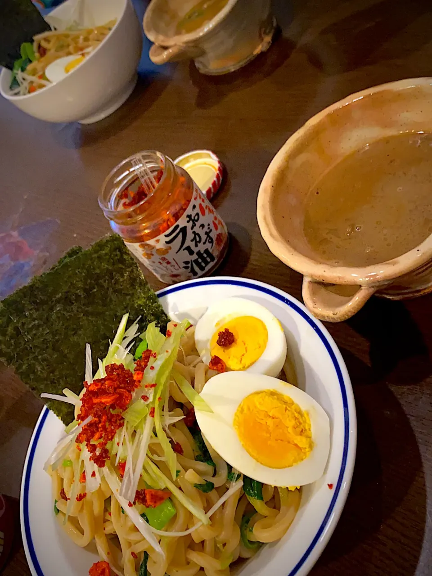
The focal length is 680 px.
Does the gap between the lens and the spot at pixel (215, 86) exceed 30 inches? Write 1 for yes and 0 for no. 0
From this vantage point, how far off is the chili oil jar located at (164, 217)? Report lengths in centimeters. 33.1 centimeters.
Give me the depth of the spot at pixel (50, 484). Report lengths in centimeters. 32.1 centimeters.
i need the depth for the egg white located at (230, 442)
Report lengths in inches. 11.3 inches.
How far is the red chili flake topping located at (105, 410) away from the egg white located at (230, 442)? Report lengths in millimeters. 55 millimeters.
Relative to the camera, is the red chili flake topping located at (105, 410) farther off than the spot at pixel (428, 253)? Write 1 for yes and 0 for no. 1
